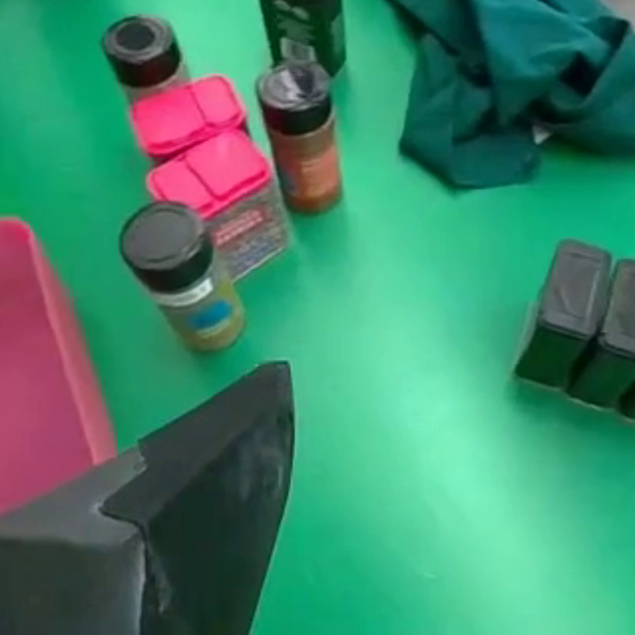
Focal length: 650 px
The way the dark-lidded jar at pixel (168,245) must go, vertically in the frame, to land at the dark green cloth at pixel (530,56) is up.
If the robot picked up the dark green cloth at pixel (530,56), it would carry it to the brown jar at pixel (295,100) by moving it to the left in the frame.
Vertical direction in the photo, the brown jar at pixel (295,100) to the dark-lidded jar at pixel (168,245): down.
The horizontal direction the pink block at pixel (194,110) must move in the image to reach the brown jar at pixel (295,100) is right.
